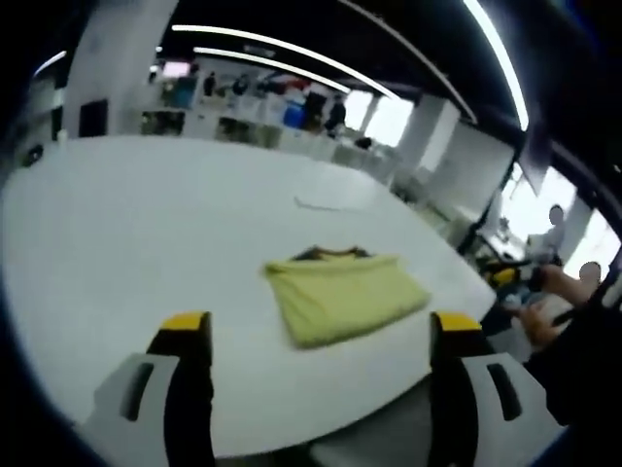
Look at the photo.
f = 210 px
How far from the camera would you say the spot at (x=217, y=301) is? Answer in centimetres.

28.7 centimetres

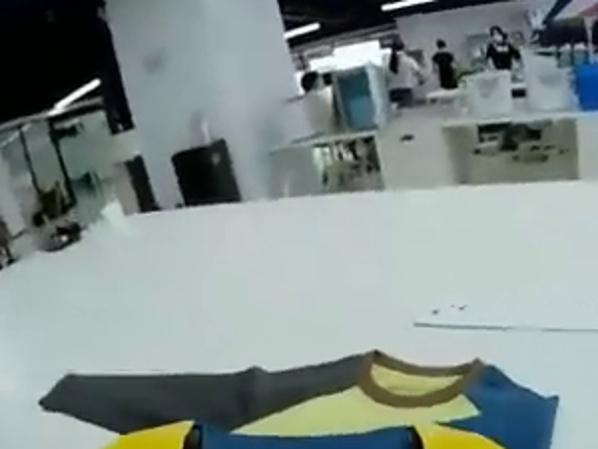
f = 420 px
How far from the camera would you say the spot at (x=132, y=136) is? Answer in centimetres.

347.7 centimetres

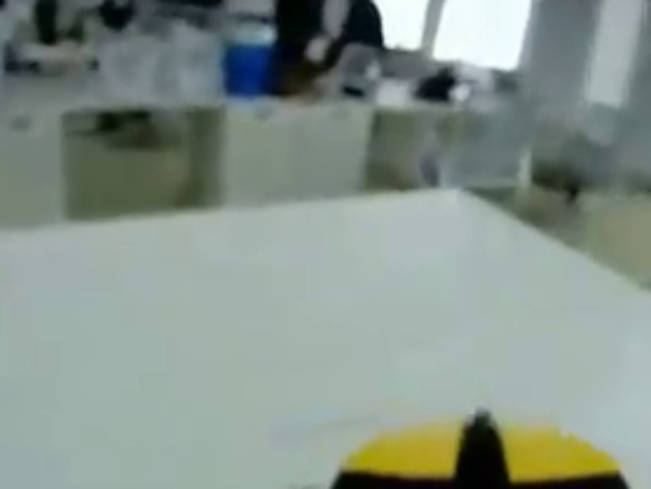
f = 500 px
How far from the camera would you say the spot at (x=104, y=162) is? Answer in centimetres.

368.0 centimetres

